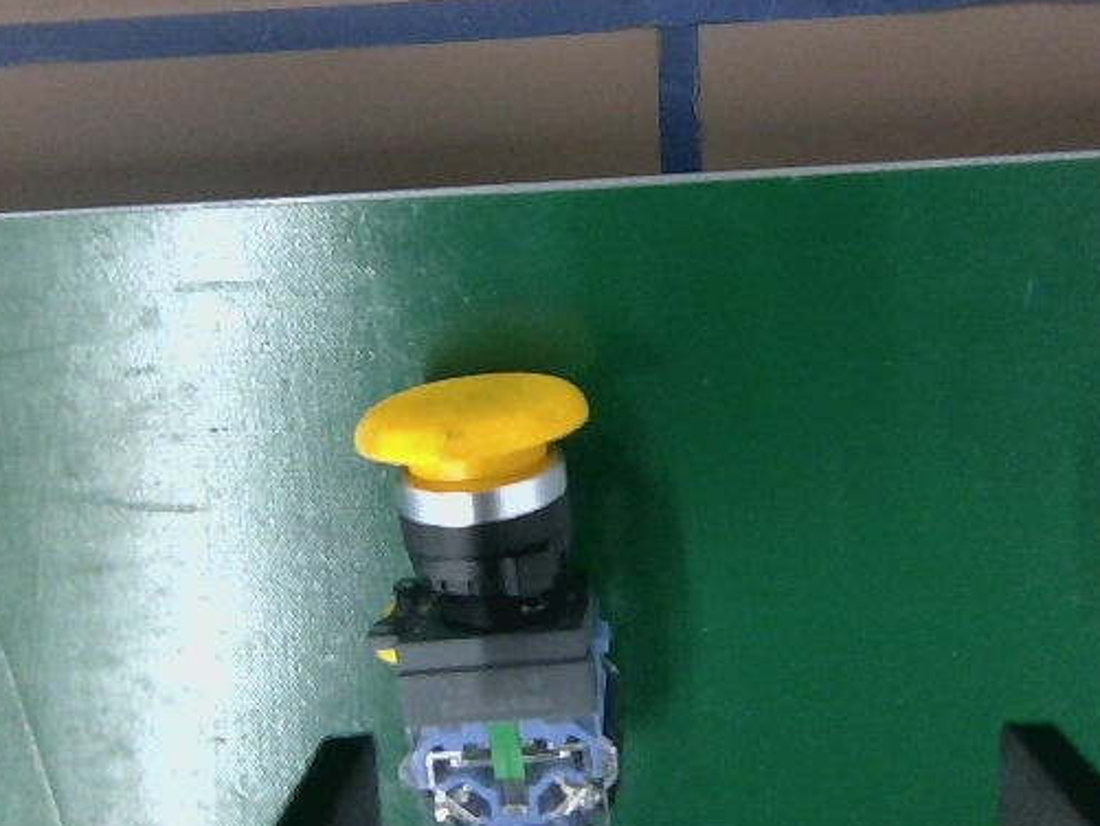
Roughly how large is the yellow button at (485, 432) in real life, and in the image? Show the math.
Physical size ≈ 3.7 cm
Endpoints: (356, 432), (571, 432)
Size in pixels = 571 - 356 = 215 px
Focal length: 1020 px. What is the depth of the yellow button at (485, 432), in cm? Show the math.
Depth = focal length × physical size / size in pixels = 1020 × 3.7 / 215 = 17.6 cm
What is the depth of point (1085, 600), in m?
0.195
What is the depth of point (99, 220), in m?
0.190
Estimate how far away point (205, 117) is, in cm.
25.3
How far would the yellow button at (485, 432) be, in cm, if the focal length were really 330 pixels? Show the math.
Depth = focal length × physical size / size in pixels = 330 × 3.7 / 215 = 5.7 cm
